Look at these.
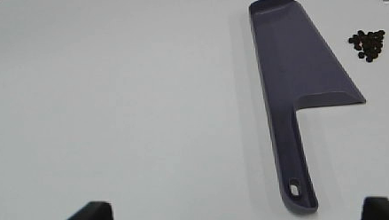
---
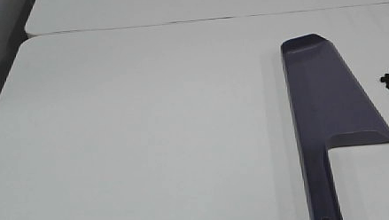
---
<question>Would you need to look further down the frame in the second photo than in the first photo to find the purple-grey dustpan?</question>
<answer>yes</answer>
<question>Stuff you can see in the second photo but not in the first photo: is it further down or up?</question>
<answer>up</answer>
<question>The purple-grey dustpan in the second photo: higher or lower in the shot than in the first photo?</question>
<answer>lower</answer>
